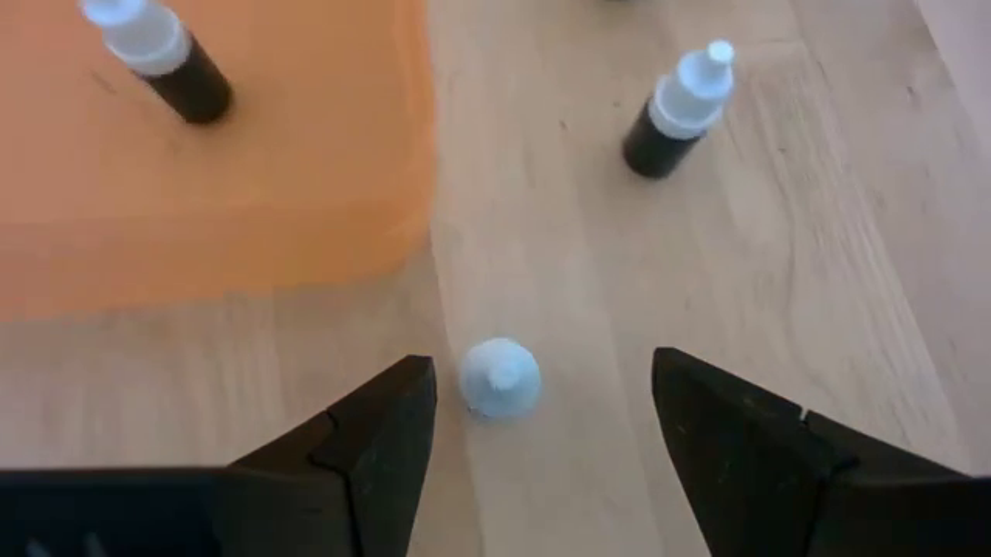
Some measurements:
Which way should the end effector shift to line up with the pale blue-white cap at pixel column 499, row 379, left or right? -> left
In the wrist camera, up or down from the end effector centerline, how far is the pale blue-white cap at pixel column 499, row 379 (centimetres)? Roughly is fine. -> down: 1
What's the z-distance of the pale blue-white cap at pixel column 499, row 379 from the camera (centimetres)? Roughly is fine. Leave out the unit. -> 13
